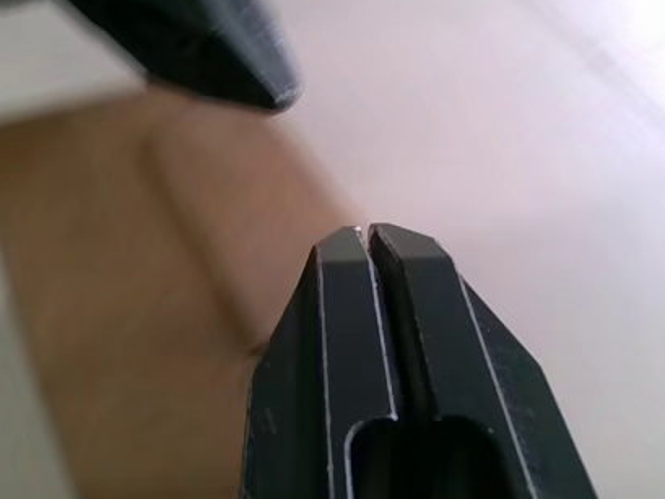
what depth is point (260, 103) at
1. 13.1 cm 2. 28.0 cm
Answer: 1
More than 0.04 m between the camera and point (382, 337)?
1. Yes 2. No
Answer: 1
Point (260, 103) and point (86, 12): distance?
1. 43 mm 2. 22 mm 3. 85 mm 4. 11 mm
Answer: 1
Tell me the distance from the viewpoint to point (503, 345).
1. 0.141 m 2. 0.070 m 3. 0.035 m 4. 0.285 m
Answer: 2
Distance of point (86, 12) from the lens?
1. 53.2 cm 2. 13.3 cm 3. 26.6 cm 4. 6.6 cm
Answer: 2
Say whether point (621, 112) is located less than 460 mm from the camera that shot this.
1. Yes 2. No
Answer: 1
